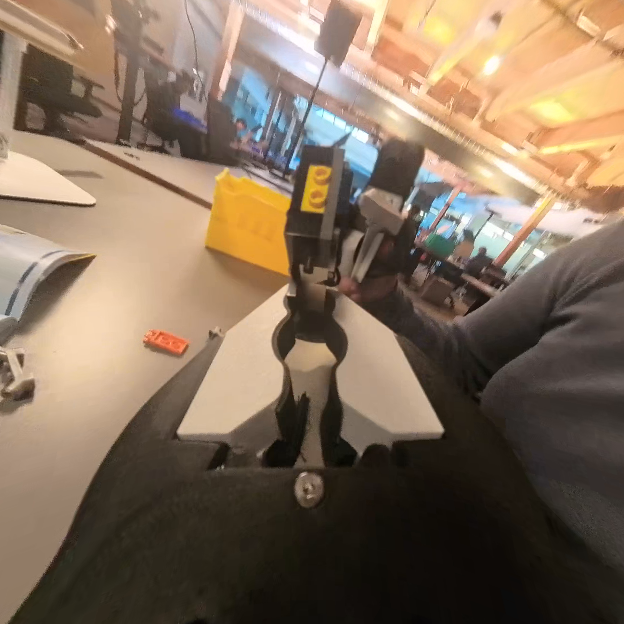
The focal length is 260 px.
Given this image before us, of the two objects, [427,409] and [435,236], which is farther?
[435,236]

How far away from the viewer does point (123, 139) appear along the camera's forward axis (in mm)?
749

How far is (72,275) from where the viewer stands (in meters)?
0.229

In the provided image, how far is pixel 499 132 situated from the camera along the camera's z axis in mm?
4823

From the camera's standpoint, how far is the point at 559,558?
191mm

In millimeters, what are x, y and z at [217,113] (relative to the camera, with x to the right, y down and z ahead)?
(-704, -1481, 1958)

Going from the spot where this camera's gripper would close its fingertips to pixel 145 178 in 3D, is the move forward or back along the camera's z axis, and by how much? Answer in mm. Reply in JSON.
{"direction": "forward", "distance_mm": 429}

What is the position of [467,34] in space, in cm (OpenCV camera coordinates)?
(198.8, -353.4, 333.9)

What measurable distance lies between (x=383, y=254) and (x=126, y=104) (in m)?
0.900

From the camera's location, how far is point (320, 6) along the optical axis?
14.154ft

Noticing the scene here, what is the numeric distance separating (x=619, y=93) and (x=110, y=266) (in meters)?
5.789

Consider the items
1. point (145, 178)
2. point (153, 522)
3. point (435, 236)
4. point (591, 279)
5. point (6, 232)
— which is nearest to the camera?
point (153, 522)

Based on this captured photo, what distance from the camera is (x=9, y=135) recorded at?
1.104 ft

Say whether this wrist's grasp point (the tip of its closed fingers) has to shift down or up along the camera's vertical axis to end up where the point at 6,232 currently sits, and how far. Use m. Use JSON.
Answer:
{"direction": "up", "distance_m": 0.047}

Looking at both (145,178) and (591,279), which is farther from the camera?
(145,178)

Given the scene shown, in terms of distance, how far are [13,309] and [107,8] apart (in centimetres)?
44.4

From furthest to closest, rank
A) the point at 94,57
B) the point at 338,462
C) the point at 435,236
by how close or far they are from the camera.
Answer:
the point at 435,236 > the point at 94,57 > the point at 338,462

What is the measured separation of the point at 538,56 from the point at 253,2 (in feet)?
14.248

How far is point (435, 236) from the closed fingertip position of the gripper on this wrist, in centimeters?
464.5

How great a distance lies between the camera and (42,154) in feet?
1.424

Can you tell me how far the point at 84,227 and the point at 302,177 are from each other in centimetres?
33.5

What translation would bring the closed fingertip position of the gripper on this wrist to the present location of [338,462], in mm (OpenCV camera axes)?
(19, 122, 33)

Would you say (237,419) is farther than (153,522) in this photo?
Yes

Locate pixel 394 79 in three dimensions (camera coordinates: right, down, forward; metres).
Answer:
(1.461, -4.140, 4.661)

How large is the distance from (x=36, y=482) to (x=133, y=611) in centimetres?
12.6

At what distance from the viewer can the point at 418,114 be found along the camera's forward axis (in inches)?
192.28

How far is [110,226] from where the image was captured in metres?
0.335
